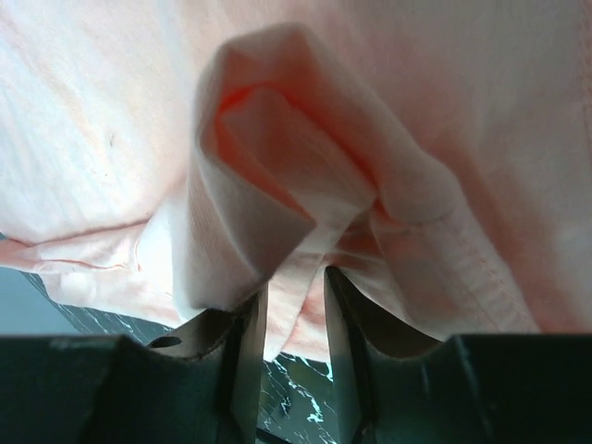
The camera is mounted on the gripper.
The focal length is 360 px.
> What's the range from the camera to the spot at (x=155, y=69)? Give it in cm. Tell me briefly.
Estimated at 13.3 cm.
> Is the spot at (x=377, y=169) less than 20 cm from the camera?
yes
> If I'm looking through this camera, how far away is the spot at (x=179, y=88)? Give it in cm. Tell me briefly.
Looks like 13.3 cm.
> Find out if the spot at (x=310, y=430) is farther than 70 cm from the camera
no
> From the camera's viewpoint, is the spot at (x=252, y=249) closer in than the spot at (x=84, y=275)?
yes
